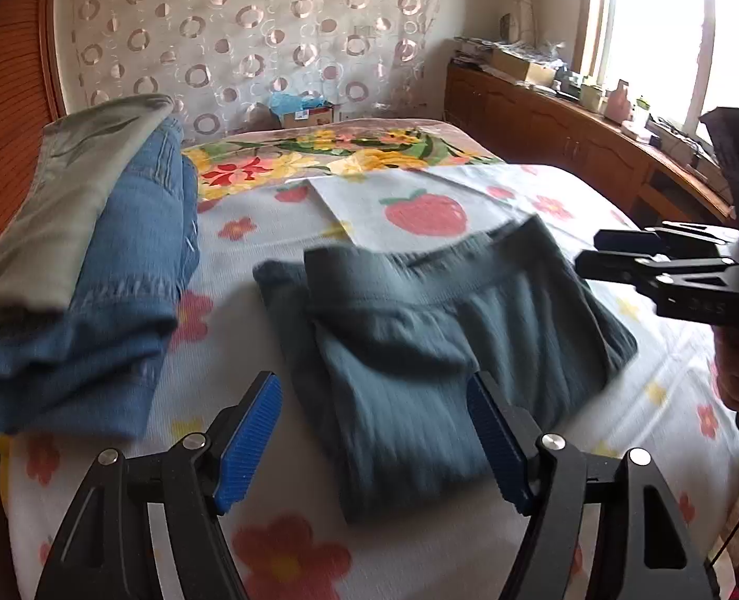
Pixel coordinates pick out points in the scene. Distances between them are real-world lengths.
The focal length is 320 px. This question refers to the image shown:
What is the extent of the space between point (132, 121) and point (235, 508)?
11.03 inches

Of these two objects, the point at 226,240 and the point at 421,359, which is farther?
the point at 226,240

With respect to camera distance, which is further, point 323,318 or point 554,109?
point 554,109

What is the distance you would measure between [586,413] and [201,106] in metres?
2.178

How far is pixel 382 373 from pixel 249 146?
1.299m

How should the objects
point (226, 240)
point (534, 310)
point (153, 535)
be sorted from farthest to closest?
1. point (226, 240)
2. point (534, 310)
3. point (153, 535)

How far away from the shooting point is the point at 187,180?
0.234 m

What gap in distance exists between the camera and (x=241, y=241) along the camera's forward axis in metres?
0.271

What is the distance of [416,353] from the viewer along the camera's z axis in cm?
16.4

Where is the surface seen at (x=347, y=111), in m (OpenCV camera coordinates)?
(-0.147, -1.242, 1.888)

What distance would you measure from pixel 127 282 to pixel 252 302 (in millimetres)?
109

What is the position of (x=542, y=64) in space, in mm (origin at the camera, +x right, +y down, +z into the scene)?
(998, -1363, 1302)

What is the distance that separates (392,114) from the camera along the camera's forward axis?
1.981 metres

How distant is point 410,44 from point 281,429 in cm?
231.5

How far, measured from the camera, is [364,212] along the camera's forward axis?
302mm

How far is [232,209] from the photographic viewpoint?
0.307 m

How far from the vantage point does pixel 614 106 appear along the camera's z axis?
1109 mm

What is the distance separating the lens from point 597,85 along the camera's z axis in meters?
1.213

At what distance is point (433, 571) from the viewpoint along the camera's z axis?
0.110 m

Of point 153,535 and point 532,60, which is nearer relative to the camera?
point 153,535

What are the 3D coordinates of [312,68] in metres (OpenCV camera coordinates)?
(-0.358, -1.442, 1.627)

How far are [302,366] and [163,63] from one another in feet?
6.891

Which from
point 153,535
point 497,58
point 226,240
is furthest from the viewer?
point 497,58
